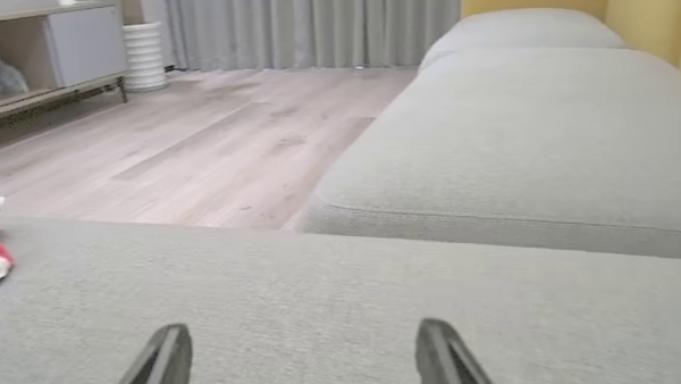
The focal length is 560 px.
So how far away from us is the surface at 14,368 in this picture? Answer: Close to 27.6 cm.
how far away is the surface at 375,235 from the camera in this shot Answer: Depth: 61.4 cm.
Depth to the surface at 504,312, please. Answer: Depth: 31.3 cm.
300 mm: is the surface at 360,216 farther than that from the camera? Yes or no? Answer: yes
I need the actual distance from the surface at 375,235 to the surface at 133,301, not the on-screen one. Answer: Looks like 32.3 cm.
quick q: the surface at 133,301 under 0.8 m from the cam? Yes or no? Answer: yes
